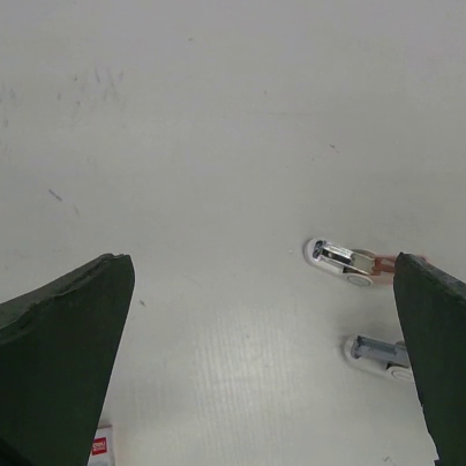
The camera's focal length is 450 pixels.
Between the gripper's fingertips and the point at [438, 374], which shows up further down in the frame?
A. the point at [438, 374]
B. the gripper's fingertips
A.
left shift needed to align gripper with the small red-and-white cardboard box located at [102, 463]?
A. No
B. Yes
B.
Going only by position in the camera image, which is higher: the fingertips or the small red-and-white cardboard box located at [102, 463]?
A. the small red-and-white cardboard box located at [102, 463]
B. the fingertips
B.
